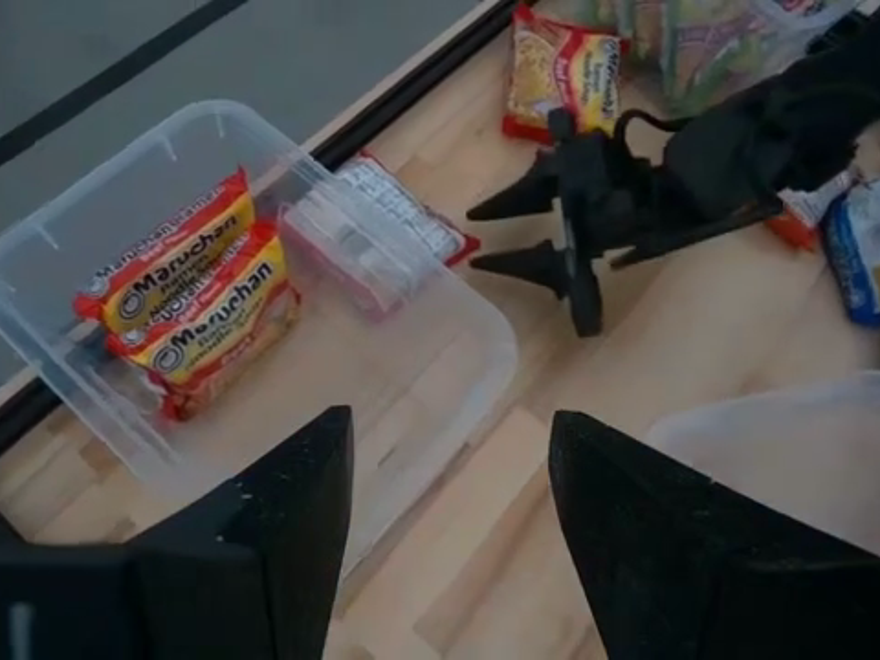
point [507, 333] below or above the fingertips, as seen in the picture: above
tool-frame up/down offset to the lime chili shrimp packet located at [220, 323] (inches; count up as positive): -2.5
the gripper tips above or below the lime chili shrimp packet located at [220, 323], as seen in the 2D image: below
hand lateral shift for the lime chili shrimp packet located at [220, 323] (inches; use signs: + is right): -5.0
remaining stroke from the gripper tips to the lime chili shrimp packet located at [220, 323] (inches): 10.0
